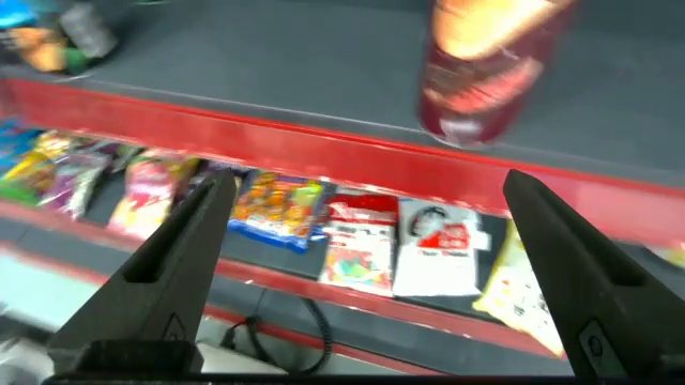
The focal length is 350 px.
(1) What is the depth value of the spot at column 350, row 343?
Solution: Roughly 930 millimetres
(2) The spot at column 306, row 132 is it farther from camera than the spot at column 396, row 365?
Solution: Nope
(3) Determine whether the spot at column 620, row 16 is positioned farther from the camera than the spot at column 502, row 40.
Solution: Yep
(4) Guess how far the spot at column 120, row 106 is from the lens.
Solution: Roughly 278 millimetres
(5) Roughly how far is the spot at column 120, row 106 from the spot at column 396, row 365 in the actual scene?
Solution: Roughly 879 millimetres
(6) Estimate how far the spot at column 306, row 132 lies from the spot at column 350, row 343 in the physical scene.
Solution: Roughly 814 millimetres
